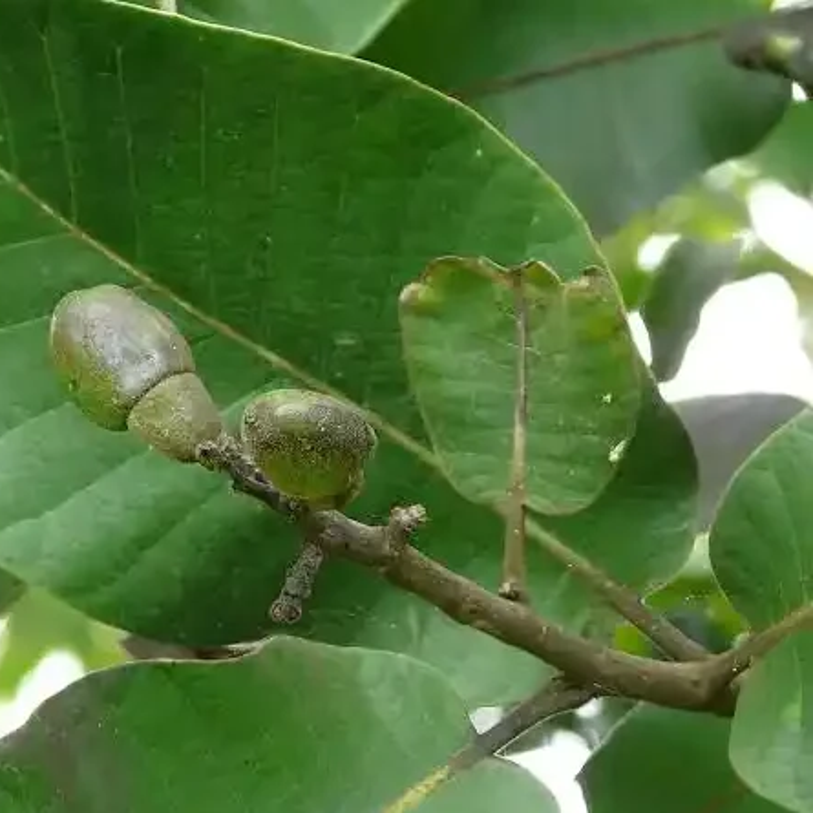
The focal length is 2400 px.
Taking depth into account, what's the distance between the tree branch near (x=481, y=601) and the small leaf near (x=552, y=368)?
Approximately 42 millimetres
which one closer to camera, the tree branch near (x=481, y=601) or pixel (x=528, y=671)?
The tree branch near (x=481, y=601)
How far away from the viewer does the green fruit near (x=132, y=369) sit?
Approximately 378 millimetres
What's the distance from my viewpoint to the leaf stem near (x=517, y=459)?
Approximately 421 millimetres
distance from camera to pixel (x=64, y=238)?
Approximately 442 millimetres
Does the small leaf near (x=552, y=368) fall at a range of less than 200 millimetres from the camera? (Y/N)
N
